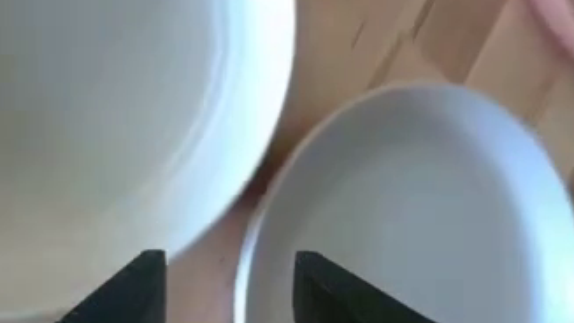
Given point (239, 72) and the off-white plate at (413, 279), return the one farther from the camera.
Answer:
off-white plate at (413, 279)
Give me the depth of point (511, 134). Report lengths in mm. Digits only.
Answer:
287
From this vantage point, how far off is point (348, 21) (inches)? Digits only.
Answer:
10.2
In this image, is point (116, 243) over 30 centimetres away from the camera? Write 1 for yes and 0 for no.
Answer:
0
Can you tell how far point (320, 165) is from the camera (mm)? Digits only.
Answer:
245
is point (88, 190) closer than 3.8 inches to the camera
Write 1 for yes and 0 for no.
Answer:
0
